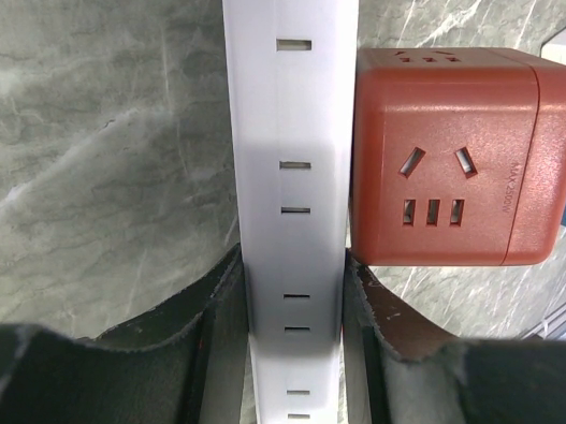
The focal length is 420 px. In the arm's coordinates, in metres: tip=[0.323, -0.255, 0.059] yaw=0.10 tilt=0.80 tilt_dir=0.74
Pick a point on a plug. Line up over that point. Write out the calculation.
Plug: at (469, 134)
Where the gripper would land: (232, 210)
Offset right in the picture ≈ 0.020 m
Offset up in the picture ≈ 0.051 m
Picture right, in the arm's axes = (cos(yaw), sin(yaw)) = (cos(0.10), sin(0.10)) = (0.995, 0.100)
Picture up, in the arm's axes = (-sin(yaw), cos(yaw)) = (-0.100, 0.995)
Move = offset right * picture right + offset up * picture up = 0.020 * (0.995, 0.100) + 0.051 * (-0.100, 0.995) = (0.015, 0.053) m
Target = tip + move = (0.323, -0.255) + (0.015, 0.053) = (0.338, -0.202) m
Length of the move = sqrt(0.015^2 + 0.053^2) = 0.055 m
Lined up before the move (within 0.02 m)? 0.055 >= 0.02, so no
